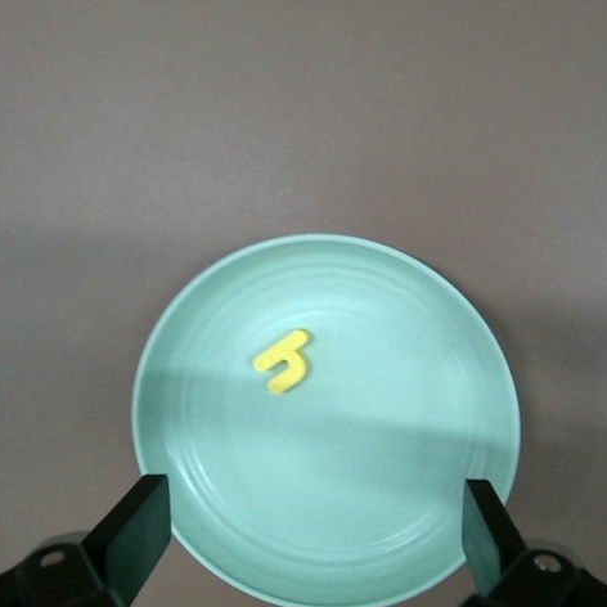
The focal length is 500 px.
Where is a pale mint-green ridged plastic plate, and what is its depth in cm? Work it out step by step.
Position in the image: (317, 491)
Opposite edges: (219, 575), (428, 267)
Span in the image = √((428 - 219)² + (575 - 267)²) = 372 px
Physical span ≈ 19.8 cm
Depth = focal length · physical span / span in the image = 500 · 19.8 / 372 = 26.6 cm
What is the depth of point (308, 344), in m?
0.273
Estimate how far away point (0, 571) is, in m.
0.313
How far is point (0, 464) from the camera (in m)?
0.306
